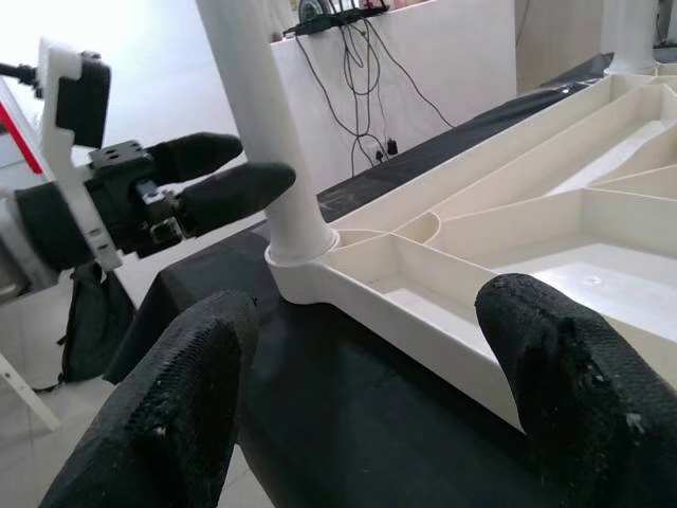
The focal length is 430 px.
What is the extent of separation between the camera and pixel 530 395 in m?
0.08

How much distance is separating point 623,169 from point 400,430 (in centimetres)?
24.1

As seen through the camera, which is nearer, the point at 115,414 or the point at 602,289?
the point at 115,414

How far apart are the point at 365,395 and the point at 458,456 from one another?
5.6 centimetres

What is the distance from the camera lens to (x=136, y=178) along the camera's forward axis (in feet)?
0.72

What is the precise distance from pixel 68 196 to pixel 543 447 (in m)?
0.21

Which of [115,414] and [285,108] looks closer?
[115,414]

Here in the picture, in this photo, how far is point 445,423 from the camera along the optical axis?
0.626 feet

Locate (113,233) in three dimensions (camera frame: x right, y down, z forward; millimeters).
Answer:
(-116, -9, 219)

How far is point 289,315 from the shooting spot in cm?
29.2

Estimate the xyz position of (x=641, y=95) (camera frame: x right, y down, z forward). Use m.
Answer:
(0.301, -0.155, 0.426)

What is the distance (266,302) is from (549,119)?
1.046 ft

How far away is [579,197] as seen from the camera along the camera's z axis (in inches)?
11.21

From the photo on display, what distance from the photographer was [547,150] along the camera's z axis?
0.36 m

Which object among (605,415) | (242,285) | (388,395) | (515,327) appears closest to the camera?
(605,415)

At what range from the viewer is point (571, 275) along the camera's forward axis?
247 mm

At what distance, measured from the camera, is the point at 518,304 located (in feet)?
0.28

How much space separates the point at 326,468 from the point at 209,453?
13.3 centimetres

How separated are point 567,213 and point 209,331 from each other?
0.27 metres

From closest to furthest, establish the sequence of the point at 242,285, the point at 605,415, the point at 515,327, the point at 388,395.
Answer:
the point at 605,415 < the point at 515,327 < the point at 388,395 < the point at 242,285

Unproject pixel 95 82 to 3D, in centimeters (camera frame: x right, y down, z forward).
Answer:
(-11.1, -7.7, 19.3)

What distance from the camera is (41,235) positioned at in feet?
0.69

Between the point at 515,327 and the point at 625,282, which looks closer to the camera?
the point at 515,327
